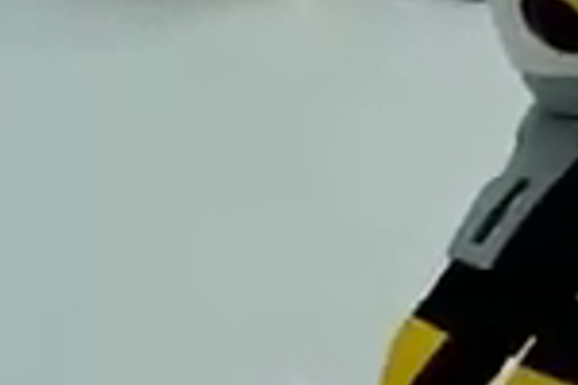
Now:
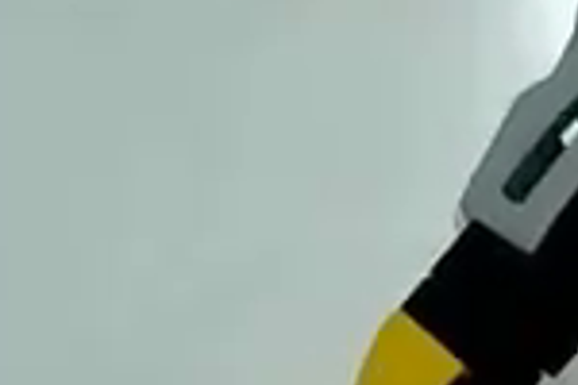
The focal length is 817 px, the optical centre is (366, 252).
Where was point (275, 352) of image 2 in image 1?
[307, 315]
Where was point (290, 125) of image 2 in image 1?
[339, 189]
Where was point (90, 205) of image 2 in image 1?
[205, 225]
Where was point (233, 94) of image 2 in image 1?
[304, 165]
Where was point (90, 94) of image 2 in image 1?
[207, 154]
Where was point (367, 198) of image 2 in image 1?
[379, 239]
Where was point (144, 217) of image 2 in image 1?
[239, 236]
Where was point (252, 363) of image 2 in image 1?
[293, 319]
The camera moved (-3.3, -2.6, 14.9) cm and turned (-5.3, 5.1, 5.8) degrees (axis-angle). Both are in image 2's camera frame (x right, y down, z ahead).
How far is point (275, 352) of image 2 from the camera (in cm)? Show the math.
In image 1: (307, 315)
Lens distortion: small
With the camera's turn undone = (307, 315) rotated by (5.3, -5.1, -5.8) degrees = (237, 249)
Disparity in y = 249 - 352 = -103 px
Pixels from centre = 249 - 252 = -3 px
Depth = (focal length * move down - pixels from centre * move ahead) / disparity = (817 * (-2.6) - (-3) * 14.9) / (-103) = (-2124.2 - (-44.7)) / (-103) = -2079.5 / (-103) = 20.2 cm
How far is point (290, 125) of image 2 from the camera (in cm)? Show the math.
In image 1: (339, 189)
Lens distortion: small
With the camera's turn undone = (339, 189) rotated by (5.3, -5.1, -5.8) degrees = (255, 118)
Disparity in x = 255 - 290 = -35 px
Pixels from centre = 255 - 366 = -111 px
Depth = (focal length * move right - pixels from centre * move ahead) / disparity = (817 * (-3.3) - (-111) * 14.9) / (-35) = (-2696.1 - (-1653.9)) / (-35) = -1042.2 / (-35) = 29.8 cm
